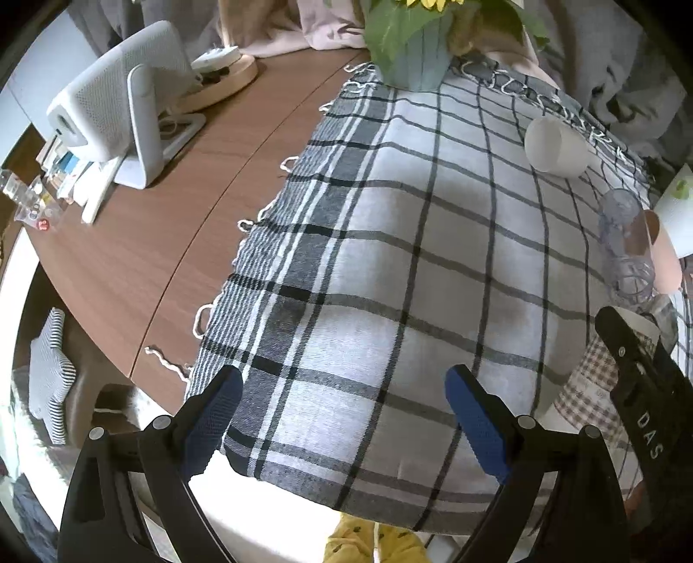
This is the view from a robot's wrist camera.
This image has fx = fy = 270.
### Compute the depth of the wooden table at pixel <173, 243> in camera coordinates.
approx. 18.5 cm

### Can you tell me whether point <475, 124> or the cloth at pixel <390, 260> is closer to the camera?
the cloth at pixel <390, 260>

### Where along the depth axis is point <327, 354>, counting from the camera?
approx. 15.2 cm

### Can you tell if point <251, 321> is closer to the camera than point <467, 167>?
yep

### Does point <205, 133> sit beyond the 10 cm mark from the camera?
yep

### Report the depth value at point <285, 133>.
approx. 21.8 cm

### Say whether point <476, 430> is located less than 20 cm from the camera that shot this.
yep

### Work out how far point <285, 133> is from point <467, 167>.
approx. 17.2 cm

